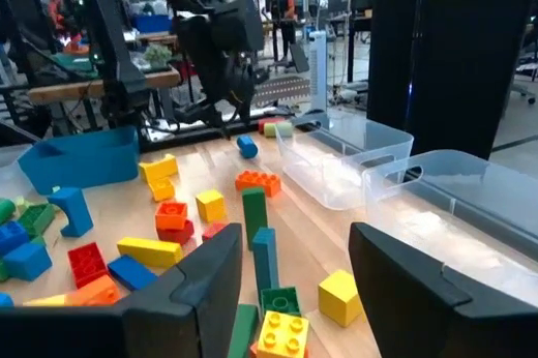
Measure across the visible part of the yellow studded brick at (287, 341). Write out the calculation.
Real size ~ 3.4 cm
Edges: (258, 341), (307, 342)
Size in the image = sqrt((307 - 258)**2 + (342 - 341)**2) = 49 px
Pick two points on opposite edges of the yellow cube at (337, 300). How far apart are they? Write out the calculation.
Real size ~ 4.4 cm
Edges: (330, 274), (345, 326)
Size in the image = sqrt((345 - 330)**2 + (326 - 274)**2) = 54 px
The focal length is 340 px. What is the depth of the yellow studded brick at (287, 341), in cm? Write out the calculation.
Distance = focal length * real size / size in the image = 340 * 3.4 / 49 = 23.6 cm
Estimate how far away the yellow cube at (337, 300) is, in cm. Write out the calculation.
Distance = focal length * real size / size in the image = 340 * 4.4 / 54 = 27.7 cm
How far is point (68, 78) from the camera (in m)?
2.079
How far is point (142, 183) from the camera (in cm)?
58.5
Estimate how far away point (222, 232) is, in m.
0.096
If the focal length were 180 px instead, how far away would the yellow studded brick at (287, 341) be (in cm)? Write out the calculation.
Distance = focal length * real size / size in the image = 180 * 3.4 / 49 = 12.5 cm
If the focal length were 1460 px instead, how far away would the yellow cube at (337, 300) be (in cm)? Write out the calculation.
Distance = focal length * real size / size in the image = 1460 * 4.4 / 54 = 119.0 cm
